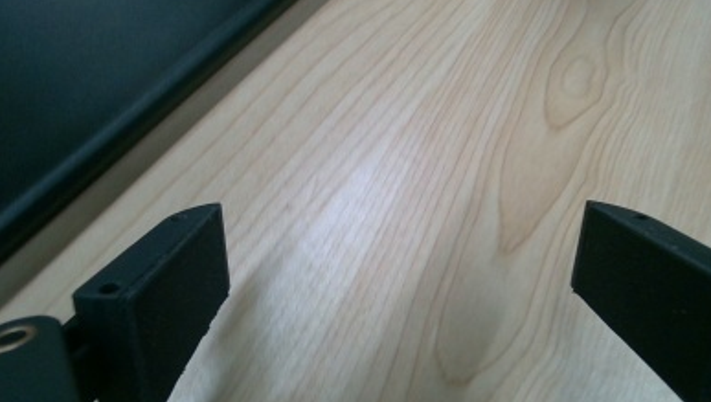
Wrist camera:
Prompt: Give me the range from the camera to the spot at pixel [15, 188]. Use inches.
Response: About 4.8 in

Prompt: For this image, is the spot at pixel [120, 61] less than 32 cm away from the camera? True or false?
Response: True

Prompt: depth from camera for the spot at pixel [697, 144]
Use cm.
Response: About 16.7 cm

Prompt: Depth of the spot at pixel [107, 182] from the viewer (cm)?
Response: About 13.3 cm

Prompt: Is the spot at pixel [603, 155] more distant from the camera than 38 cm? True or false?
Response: False

